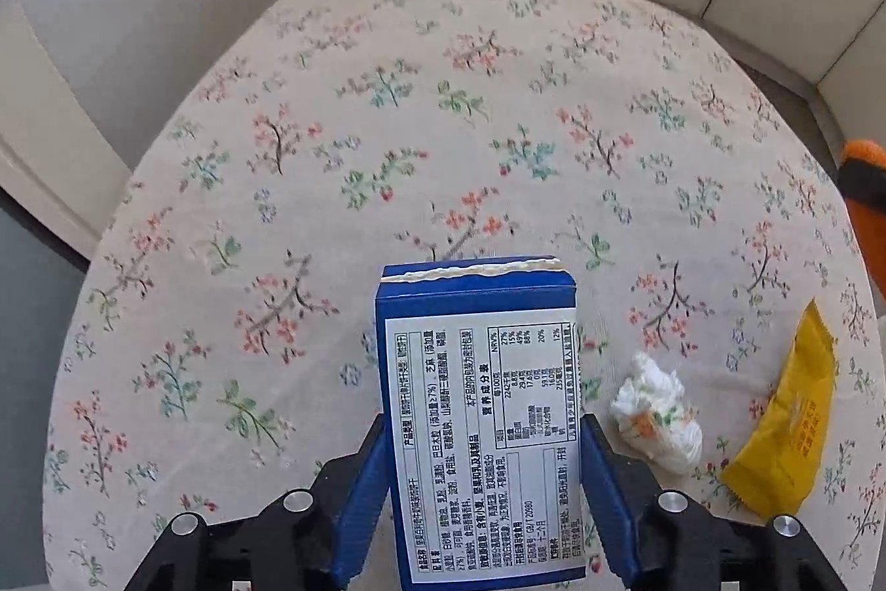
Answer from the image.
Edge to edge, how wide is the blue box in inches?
A grasp on the blue box requires a jaw opening of about 2.1 inches.
